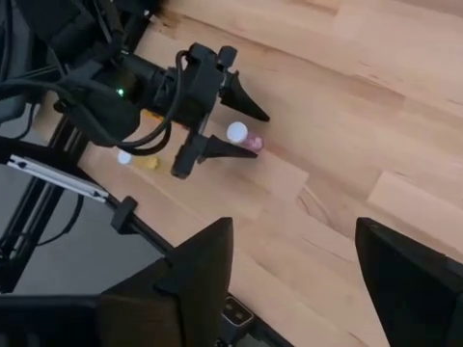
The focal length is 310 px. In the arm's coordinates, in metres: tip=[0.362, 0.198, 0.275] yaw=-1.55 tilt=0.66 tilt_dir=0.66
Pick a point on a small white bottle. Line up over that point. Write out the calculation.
Small white bottle: at (239, 135)
Spot straight below the gripper: (379, 226)
Offset right in the picture ≈ -0.153 m
Offset up in the picture ≈ 0.111 m
Picture right, in the arm's axes = (cos(yaw), sin(yaw)) = (cos(-1.55), sin(-1.55)) = (0.021, -1.000)
Picture up, in the arm's axes = (-sin(yaw), cos(yaw)) = (1.000, 0.021)
Move = offset right · picture right + offset up · picture up = -0.153 · (0.021, -1.000) + 0.111 · (1.000, 0.021) = (0.108, 0.155) m
Target = tip + move = (0.362, 0.198) + (0.108, 0.155) = (0.470, 0.353) m
Length of the move = √(0.108² + 0.155²) = 0.189 m
Lined up before the move (within 0.02 m)? 0.189 ≥ 0.02, so no
